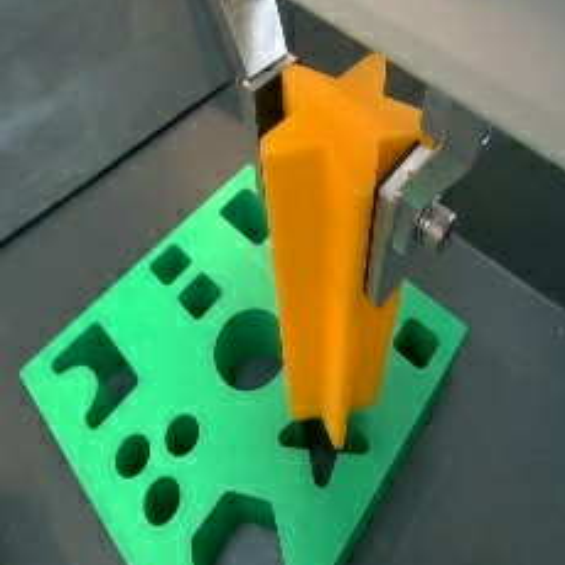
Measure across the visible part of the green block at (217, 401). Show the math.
Physical size ~ 23.5 cm
Edges: (90, 307), (369, 513)
Apparent size = sqrt((369 - 90)**2 + (513 - 307)**2) = 347 px
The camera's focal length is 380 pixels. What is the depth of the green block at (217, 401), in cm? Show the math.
Distance = focal length * physical size / apparent size = 380 * 23.5 / 347 = 25.7 cm
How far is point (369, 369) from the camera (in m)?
0.186
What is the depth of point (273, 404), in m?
0.254
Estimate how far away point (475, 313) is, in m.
0.340
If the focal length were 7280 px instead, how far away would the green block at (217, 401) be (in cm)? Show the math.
Distance = focal length * physical size / apparent size = 7280 * 23.5 / 347 = 493.0 cm
